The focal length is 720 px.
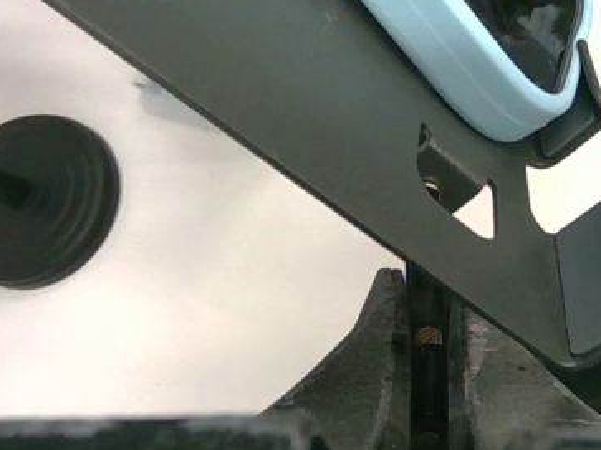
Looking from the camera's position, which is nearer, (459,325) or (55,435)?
(55,435)

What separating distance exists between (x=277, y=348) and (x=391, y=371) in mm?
336

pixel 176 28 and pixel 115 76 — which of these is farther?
pixel 115 76

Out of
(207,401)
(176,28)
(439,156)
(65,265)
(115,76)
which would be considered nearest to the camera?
(176,28)

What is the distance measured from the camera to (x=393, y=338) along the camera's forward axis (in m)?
0.103

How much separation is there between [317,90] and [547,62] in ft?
0.162

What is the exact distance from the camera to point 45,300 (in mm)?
477

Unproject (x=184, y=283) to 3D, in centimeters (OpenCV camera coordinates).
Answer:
(-6.6, 3.5, 45.1)

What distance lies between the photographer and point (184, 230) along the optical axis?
18.10 inches

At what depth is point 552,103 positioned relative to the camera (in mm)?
103

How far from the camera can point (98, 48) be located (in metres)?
0.513

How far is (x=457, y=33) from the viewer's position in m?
0.094

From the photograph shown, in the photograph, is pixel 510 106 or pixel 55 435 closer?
pixel 55 435

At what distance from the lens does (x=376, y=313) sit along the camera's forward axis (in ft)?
0.381

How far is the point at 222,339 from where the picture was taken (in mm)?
435

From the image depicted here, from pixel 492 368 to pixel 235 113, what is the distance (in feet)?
0.153

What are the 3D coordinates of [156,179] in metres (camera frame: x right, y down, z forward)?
(-0.087, -0.029, 0.475)

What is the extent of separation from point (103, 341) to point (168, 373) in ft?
0.152

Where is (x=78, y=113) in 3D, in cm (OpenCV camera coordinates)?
(-14.2, -7.4, 50.5)

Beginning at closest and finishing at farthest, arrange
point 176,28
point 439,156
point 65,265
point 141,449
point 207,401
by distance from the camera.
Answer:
point 141,449 < point 176,28 < point 439,156 < point 207,401 < point 65,265

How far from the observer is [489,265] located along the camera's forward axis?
0.085m

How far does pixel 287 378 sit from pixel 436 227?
0.346m
